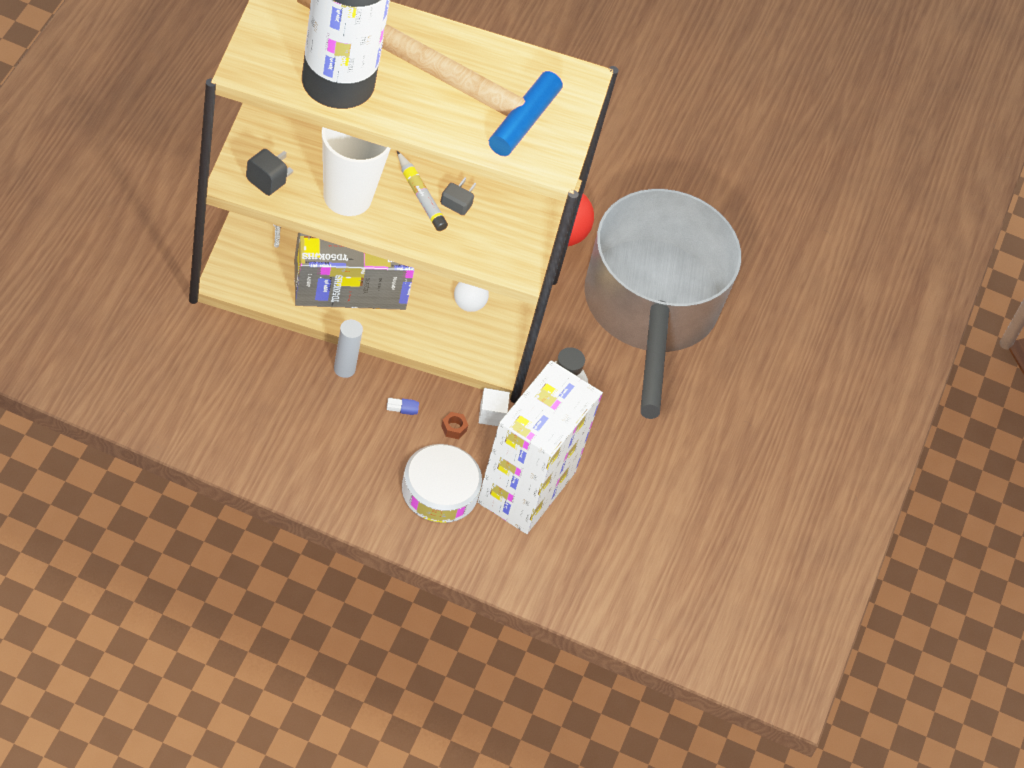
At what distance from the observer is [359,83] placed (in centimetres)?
239.1

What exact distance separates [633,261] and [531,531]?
0.41 meters

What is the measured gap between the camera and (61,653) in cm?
329.6

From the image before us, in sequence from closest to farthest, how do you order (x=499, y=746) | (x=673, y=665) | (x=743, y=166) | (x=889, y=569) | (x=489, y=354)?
(x=673, y=665), (x=489, y=354), (x=743, y=166), (x=499, y=746), (x=889, y=569)

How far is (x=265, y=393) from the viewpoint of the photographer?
2655 millimetres

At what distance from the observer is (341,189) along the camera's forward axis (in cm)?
252.5

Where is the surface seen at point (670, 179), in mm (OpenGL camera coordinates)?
(195, 252, -2928)

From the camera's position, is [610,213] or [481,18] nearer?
[610,213]

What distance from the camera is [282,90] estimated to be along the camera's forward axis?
7.930ft

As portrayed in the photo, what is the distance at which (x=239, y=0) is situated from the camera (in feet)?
9.79

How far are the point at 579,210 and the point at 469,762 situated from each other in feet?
2.95

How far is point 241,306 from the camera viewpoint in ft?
8.85

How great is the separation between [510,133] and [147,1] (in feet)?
2.47

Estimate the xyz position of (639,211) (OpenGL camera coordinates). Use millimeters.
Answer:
(151, 204, -2813)

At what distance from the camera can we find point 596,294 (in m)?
2.76

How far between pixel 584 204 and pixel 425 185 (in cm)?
26.6

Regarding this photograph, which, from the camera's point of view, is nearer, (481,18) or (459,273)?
(459,273)
